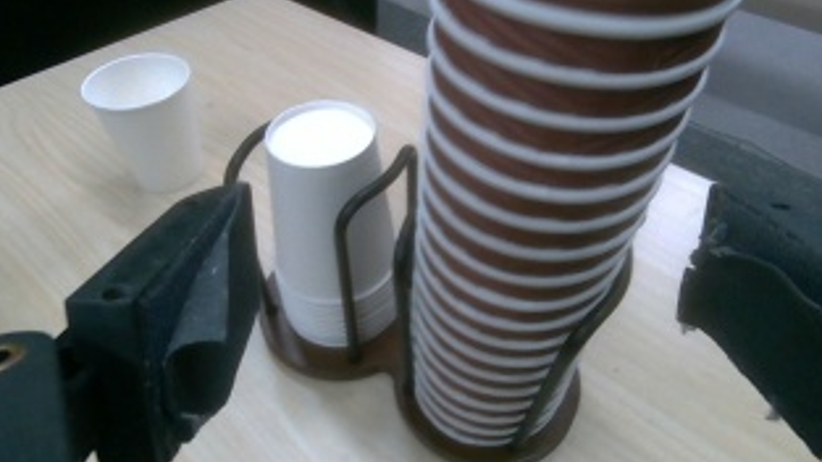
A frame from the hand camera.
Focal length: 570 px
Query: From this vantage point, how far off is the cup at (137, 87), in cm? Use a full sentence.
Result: From the viewpoint of this photo, the cup at (137, 87) is 44.7 centimeters away.
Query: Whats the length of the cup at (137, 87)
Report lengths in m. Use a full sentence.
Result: The length of the cup at (137, 87) is about 0.107 meters.
